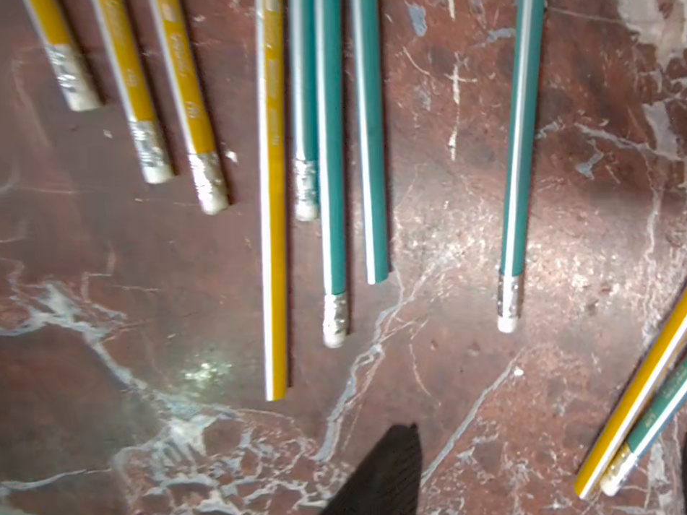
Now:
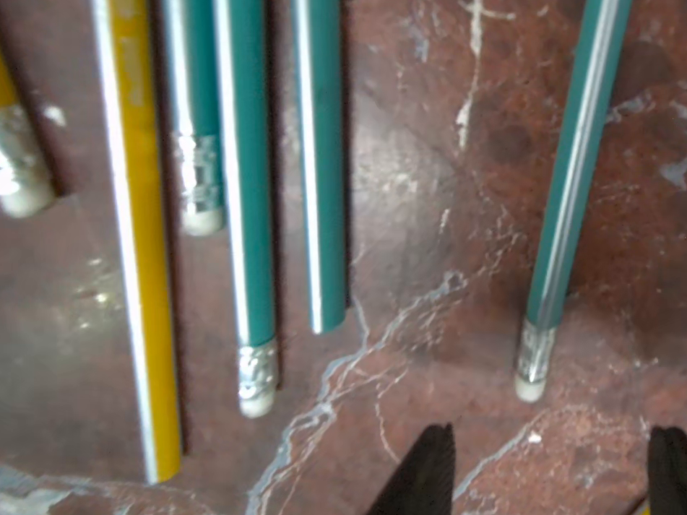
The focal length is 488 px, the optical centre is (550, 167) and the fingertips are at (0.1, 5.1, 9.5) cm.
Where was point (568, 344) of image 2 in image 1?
[532, 294]
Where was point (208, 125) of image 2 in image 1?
[312, 154]
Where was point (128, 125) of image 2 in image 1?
[270, 156]
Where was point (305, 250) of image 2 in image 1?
[364, 229]
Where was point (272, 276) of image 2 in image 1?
[345, 251]
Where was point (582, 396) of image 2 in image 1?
[548, 336]
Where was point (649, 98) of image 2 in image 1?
[561, 122]
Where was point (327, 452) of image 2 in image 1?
[379, 384]
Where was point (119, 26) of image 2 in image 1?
[269, 102]
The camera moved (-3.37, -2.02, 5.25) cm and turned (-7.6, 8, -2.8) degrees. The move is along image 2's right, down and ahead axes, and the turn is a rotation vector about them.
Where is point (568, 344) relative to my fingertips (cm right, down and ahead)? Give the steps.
In image 1: (532, 294)
Lens distortion: small
With the camera's turn undone = (532, 294) rotated by (7.6, -8, 2.8) degrees = (460, 225)
Parallax in y = 225 - 344 = -119 px
Pixels from centre = 225 - 167 = 58 px
Depth = (focal length · move down - pixels from centre · move ahead) / parallax = (488 · (-2.02) - 58 · 5.25) / (-119) = (-985.76 - 304.5) / (-119) = -1290.26 / (-119) = 10.8 cm
Right of the camera ≈ 0.4 cm
Down from the camera ≈ 3.7 cm
From the fingertips = (right, down, depth) - fingertips = (0.4, 3.7, 10.8) - (0.1, 5.1, 9.5) = (0.3, -1.4, 1.3) cm
Is that point where the fingertips would close? no
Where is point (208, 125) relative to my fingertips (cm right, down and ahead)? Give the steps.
In image 1: (312, 154)
Lens distortion: small
With the camera's turn undone = (312, 154) rotated by (7.6, -8, 2.8) degrees = (219, 70)
Parallax in y = 70 - 125 = -55 px
Pixels from centre = 70 - 167 = -97 px
Depth = (focal length · move down - pixels from centre · move ahead) / parallax = (488 · (-2.02) - (-97) · 5.25) / (-55) = (-985.76 - (-509.25)) / (-55) = -476.51 / (-55) = 8.7 cm
Right of the camera = (x - centre x) · depth / focal length = (208 - 550) · 8.7 / 488 = -6.1 cm
Down from the camera = (y - centre y) · depth / focal length = (125 - 167) · 8.7 / 488 = -0.7 cm
From the fingertips = (right, down, depth) - fingertips = (-6.1, -0.7, 8.7) - (0.1, 5.1, 9.5) = (-6.2, -5.8, -0.8) cm
Is that point where the fingertips would close? no
